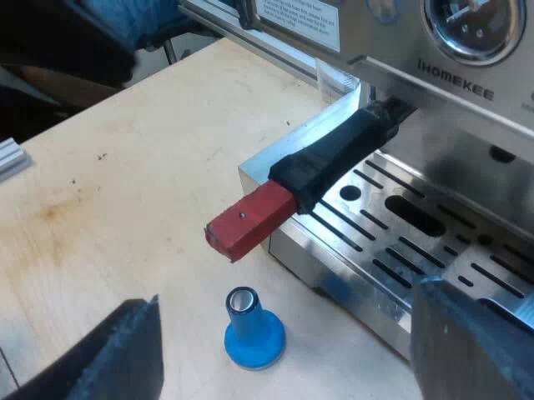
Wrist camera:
the pressure gauge at (476, 25) camera depth: 8.2 inches
measured distance the slotted drip tray at (400, 242) to the pressure gauge at (476, 25): 9.0 inches
the blue tamper at (250, 331) grip opening: 1.9 inches
the slotted drip tray at (400, 242) distance from viewpoint: 16.2 inches
